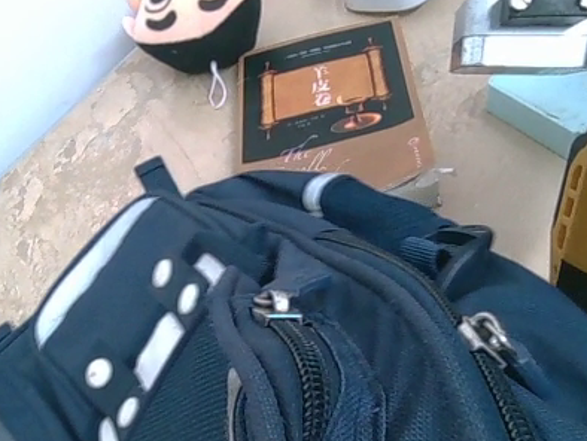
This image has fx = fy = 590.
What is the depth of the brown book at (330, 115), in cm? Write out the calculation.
Real size ≈ 14.2 cm
Edges: (240, 136), (416, 97)
Size in the image = √((416 − 240)² + (136 − 97)²) = 180 px
Depth = focal length × real size / size in the image = 590 × 14.2 / 180 = 46.5 cm
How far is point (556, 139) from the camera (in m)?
0.40
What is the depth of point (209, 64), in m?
0.54
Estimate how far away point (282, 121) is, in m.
0.47
